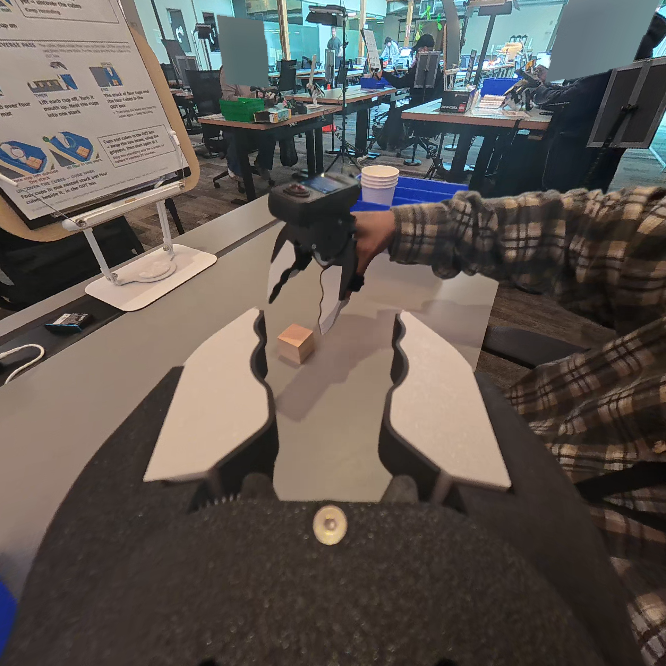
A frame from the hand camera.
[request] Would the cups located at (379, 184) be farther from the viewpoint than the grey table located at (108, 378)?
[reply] Yes.
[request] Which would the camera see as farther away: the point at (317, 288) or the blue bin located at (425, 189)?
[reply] The blue bin located at (425, 189).
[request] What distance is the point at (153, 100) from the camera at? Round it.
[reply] About 48cm.
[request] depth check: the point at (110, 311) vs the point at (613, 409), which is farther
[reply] The point at (110, 311).
